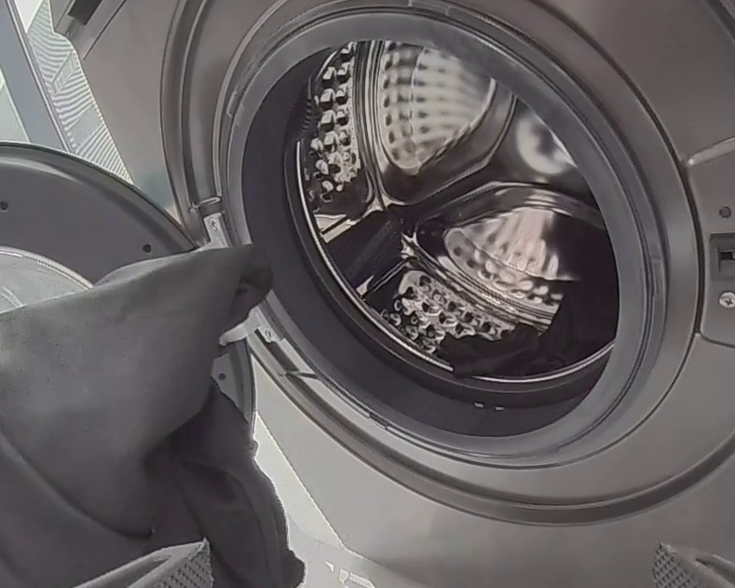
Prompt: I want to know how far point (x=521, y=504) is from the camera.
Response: ~358 mm

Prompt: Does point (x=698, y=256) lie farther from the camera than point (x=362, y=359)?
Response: no

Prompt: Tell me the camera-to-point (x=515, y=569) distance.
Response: ~411 mm

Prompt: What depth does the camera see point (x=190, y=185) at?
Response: ~413 mm

